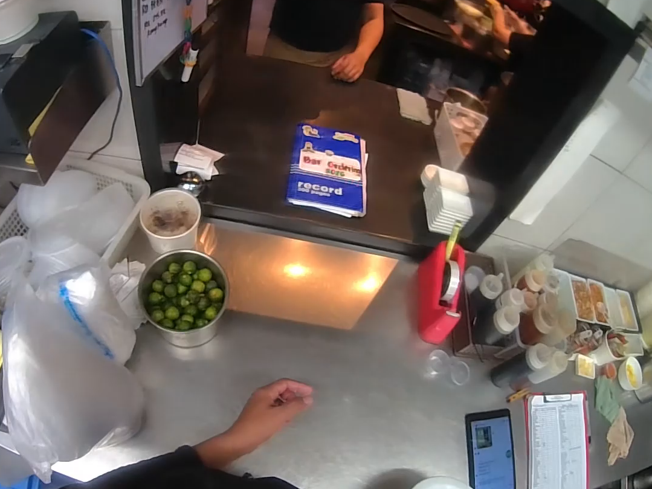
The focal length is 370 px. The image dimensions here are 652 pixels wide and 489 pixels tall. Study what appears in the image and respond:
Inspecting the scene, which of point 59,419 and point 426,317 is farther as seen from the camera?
point 426,317

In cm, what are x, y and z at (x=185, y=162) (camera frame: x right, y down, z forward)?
(-30.8, -18.3, 77.3)

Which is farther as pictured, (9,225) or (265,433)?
(9,225)

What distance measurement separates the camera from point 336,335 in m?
0.726

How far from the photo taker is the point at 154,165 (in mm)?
695

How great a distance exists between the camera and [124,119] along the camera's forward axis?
586 millimetres

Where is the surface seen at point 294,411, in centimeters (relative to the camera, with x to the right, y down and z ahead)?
(-4.3, 24.2, 50.3)

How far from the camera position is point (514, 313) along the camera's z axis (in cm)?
65.7

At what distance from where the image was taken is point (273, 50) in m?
1.317

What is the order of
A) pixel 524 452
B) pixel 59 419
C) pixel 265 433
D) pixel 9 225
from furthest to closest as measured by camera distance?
pixel 524 452
pixel 9 225
pixel 265 433
pixel 59 419

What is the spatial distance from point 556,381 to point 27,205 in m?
1.284

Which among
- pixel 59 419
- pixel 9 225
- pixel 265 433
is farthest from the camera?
pixel 9 225

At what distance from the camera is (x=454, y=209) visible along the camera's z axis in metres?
0.807

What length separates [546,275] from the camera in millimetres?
758

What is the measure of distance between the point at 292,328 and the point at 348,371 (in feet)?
0.454

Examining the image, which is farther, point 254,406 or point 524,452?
point 524,452

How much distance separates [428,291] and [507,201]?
26.4 centimetres

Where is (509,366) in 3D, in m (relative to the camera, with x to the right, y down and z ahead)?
(0.436, 0.282, 0.768)

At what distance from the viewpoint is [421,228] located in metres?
0.877

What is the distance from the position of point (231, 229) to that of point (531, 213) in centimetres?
67.1

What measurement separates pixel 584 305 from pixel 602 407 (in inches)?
11.77

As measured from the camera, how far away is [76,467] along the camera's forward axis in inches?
16.59

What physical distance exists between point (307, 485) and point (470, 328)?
0.452m
